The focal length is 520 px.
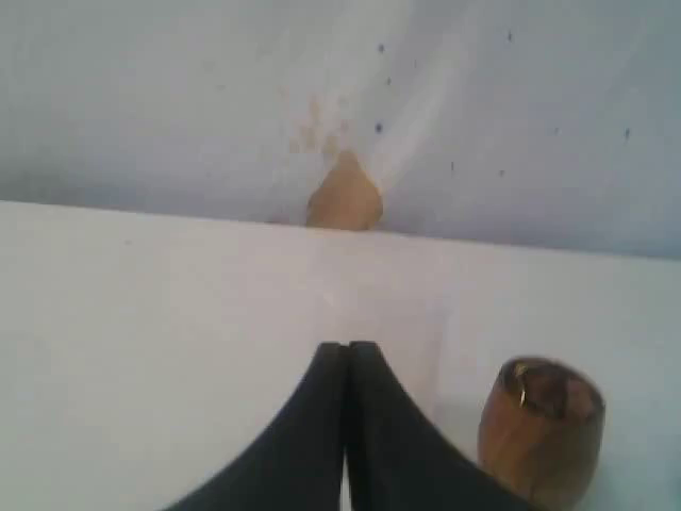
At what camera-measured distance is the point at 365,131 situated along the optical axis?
0.773m

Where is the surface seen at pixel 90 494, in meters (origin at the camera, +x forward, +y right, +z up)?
(0.330, -0.155, -0.164)

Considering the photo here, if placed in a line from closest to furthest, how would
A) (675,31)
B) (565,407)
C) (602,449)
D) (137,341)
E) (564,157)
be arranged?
(565,407) → (602,449) → (137,341) → (675,31) → (564,157)

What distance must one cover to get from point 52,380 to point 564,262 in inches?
23.68

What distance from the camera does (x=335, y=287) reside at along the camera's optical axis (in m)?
0.597

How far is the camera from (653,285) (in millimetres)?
642

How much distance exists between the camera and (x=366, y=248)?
706mm

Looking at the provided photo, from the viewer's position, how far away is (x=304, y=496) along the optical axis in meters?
0.062

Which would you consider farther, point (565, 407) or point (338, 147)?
point (338, 147)

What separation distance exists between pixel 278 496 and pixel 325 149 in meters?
0.741

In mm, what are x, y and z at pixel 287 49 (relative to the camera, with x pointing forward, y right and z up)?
(727, -70, 252)

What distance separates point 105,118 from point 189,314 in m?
0.394

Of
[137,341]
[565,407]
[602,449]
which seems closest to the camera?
[565,407]

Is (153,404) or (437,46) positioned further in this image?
(437,46)

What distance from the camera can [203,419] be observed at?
395 millimetres

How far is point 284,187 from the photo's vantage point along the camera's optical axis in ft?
2.665

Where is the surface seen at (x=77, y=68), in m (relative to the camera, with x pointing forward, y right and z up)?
(0.735, -0.363, 0.227)

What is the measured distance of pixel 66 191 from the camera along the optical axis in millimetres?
815

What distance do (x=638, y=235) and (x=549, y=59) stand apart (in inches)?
12.12

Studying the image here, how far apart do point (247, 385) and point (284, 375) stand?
3.3cm

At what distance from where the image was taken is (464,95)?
0.744 meters

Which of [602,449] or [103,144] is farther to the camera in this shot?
[103,144]

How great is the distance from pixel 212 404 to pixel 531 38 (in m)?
0.606
